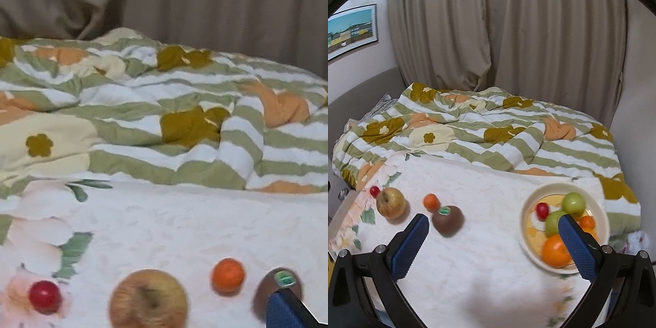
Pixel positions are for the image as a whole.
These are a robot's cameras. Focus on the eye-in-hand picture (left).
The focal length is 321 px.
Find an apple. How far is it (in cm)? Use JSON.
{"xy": [148, 307], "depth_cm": 25.6}
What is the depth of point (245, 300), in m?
0.318
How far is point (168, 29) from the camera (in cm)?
132.5
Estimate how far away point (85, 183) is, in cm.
43.5
